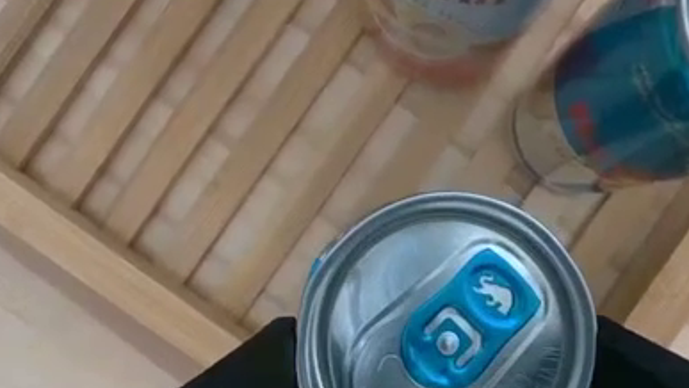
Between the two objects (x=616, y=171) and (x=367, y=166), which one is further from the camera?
(x=367, y=166)

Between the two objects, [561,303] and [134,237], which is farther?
[134,237]

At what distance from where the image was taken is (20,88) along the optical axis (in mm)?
249

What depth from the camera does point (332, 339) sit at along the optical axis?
3.65 inches

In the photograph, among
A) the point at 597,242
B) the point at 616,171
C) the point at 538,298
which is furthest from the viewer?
the point at 597,242

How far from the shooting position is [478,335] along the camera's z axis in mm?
88

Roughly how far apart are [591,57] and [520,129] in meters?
0.073

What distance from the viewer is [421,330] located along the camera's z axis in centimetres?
8.8

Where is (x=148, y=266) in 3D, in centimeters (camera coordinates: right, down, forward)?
(-7.6, 2.9, 23.3)

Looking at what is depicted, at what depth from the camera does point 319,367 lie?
0.301ft

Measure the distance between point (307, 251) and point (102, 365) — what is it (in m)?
0.096

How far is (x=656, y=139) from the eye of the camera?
4.90 inches

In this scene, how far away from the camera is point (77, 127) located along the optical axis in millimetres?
246

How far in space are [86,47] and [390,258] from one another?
0.203 m

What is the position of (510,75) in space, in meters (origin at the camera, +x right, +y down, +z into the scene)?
(0.067, -0.048, 0.234)

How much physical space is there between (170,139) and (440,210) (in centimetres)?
17.3

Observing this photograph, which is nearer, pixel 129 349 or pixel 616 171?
pixel 616 171

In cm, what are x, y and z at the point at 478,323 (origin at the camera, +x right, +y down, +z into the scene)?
(2.1, 2.0, 8.7)

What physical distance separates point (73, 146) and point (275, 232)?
0.088 meters

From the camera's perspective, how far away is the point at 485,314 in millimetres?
87

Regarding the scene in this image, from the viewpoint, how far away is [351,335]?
0.303ft

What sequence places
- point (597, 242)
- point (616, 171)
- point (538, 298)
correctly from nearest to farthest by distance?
point (538, 298)
point (616, 171)
point (597, 242)

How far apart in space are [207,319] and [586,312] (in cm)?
16.3
